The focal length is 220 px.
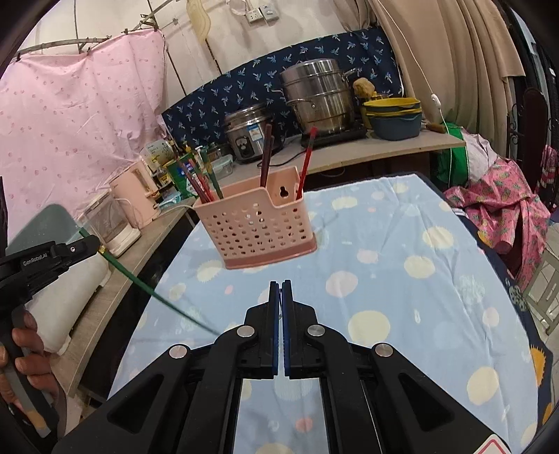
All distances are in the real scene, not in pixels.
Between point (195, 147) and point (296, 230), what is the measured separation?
4.079 feet

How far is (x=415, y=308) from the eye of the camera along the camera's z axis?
9.00 inches

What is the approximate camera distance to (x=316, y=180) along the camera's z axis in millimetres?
748

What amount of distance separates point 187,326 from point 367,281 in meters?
0.306

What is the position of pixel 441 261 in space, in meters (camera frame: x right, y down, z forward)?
(0.244, 0.041, 0.263)

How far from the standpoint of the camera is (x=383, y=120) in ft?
2.098

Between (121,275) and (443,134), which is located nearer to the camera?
(121,275)

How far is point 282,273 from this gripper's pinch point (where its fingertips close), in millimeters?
239

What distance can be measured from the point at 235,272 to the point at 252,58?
126.1cm

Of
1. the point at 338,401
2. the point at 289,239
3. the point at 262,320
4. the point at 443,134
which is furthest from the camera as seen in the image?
the point at 443,134

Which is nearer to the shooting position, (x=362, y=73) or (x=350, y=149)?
(x=350, y=149)

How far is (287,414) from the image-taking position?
180 mm

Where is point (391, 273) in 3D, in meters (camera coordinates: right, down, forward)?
(0.162, 0.057, 0.286)

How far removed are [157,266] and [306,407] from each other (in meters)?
0.723

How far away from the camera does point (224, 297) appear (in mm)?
363

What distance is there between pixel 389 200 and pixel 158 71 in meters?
1.511

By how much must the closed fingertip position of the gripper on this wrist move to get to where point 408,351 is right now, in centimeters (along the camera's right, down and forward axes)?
(14.6, 9.8, 6.2)

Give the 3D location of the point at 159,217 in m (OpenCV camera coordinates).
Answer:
(-0.484, -0.069, 0.768)

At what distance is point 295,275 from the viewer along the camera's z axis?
0.352 m

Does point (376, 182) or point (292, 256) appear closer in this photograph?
point (292, 256)

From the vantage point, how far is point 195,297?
385mm

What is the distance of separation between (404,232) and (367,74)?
3.239ft

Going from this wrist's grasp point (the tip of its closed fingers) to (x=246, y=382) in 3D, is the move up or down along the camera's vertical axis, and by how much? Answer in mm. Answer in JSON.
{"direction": "down", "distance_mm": 151}

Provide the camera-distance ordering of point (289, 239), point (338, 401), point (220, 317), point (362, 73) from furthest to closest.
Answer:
point (362, 73) → point (289, 239) → point (220, 317) → point (338, 401)

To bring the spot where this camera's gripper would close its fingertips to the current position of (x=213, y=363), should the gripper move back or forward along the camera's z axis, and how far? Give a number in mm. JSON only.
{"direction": "back", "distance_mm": 71}

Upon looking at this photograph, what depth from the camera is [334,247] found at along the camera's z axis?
14.88 inches

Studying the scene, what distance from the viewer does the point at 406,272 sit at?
27.6cm
